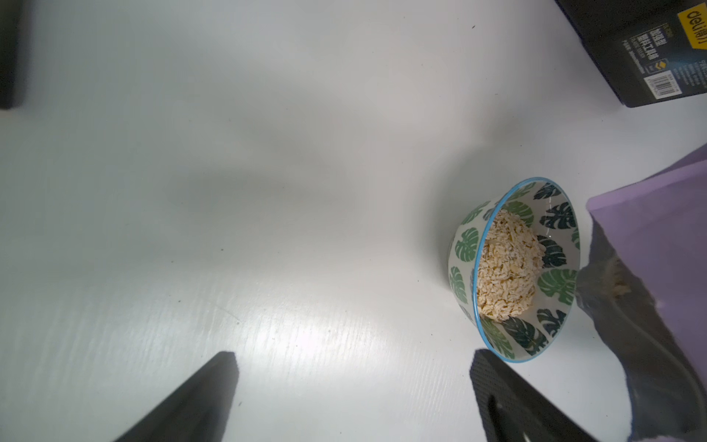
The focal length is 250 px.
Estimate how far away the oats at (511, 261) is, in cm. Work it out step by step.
Physical size ≈ 8.1 cm
Edge pixels: (497, 322), (521, 219)
Apparent size = sqrt((521 - 497)^2 + (322 - 219)^2) = 106 px
Distance = focal length * physical size / apparent size = 250 * 8.1 / 106 = 19.1 cm
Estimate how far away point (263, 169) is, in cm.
14.6
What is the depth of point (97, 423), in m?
0.122
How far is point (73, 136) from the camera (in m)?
0.112
